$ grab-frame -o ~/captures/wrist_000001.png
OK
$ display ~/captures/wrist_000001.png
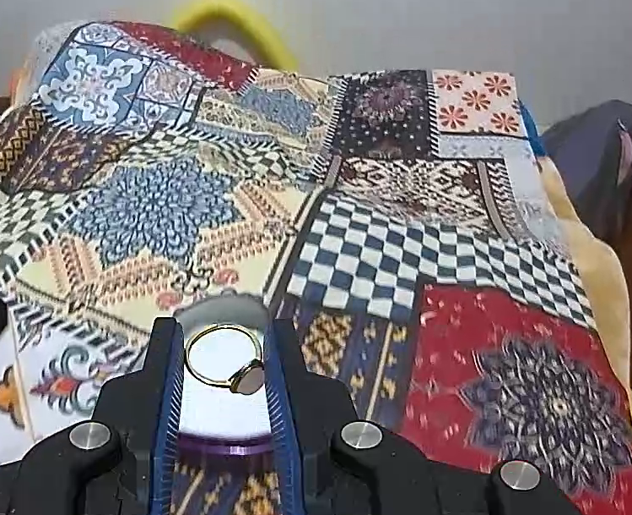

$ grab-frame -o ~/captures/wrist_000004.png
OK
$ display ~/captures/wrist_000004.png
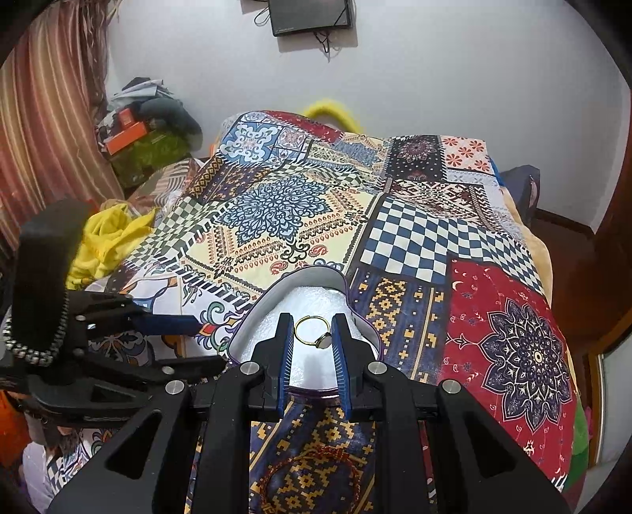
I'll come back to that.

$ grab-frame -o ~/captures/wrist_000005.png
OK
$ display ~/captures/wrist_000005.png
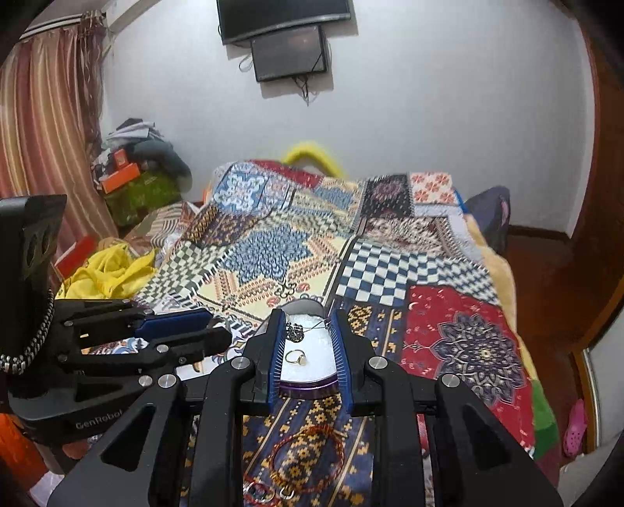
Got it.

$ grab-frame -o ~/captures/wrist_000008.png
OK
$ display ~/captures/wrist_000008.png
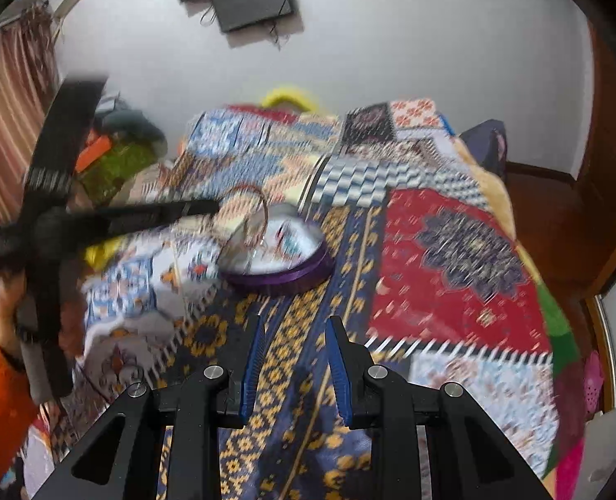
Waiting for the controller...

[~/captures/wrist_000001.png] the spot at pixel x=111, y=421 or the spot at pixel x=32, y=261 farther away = The spot at pixel x=32, y=261
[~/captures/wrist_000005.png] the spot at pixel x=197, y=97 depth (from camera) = 120.5 cm
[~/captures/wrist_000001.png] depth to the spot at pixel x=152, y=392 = 9.0 cm
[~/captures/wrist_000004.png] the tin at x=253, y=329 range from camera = 17.2 cm
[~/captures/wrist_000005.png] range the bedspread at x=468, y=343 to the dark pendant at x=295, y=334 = 18.1 cm
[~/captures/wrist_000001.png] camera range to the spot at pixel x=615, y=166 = 120.1 cm
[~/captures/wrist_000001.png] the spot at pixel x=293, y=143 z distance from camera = 63.3 cm
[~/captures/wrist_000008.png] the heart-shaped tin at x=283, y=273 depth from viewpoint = 19.7 cm
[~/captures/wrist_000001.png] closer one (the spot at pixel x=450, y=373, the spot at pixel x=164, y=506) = The spot at pixel x=164, y=506
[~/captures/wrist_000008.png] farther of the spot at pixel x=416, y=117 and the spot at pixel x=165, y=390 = The spot at pixel x=416, y=117
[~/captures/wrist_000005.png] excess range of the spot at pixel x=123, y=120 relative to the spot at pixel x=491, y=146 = 38.6 cm
